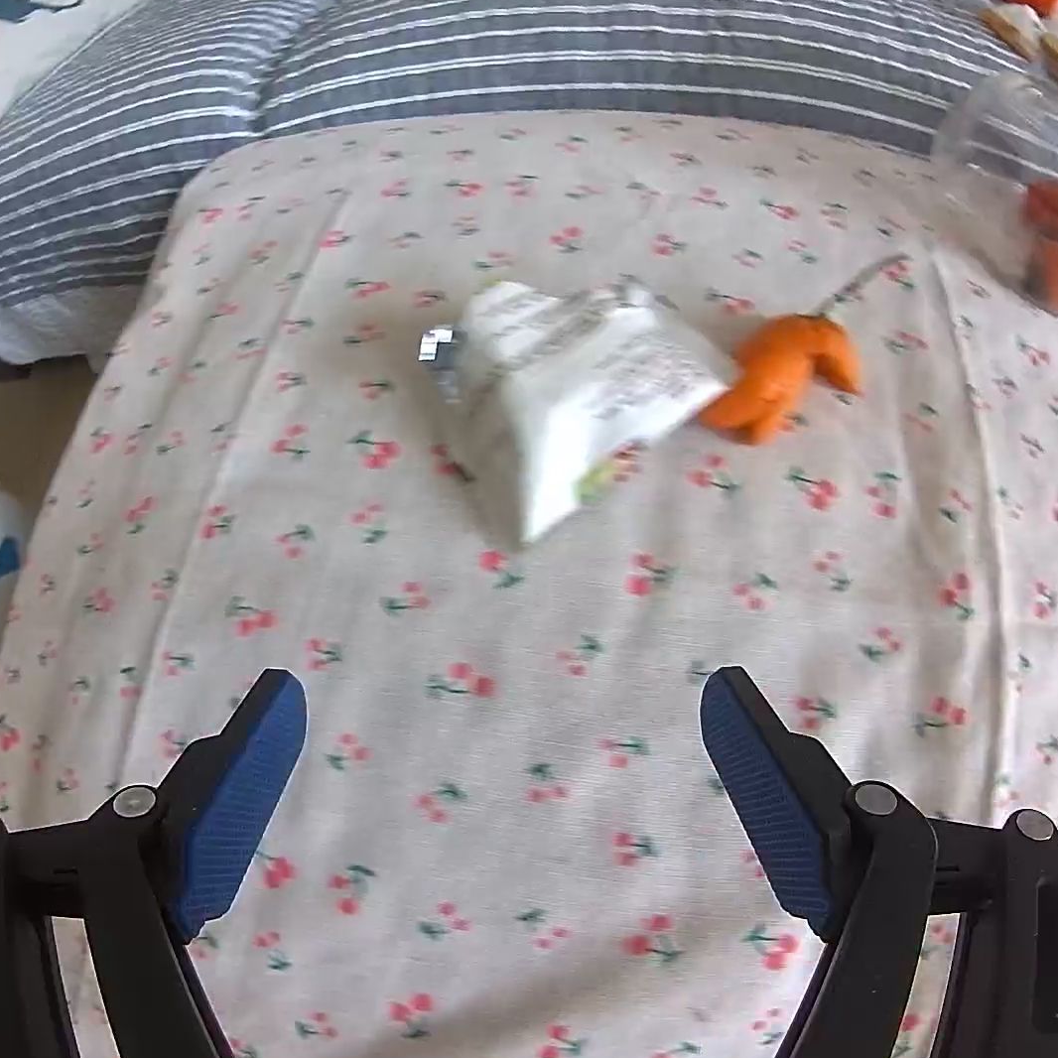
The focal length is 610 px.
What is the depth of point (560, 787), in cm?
16.7
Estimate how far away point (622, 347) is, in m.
0.189
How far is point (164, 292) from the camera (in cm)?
28.8
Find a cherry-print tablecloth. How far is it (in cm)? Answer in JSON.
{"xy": [501, 712], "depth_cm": 17.8}
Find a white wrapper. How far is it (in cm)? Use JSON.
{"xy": [580, 384], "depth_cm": 18.7}
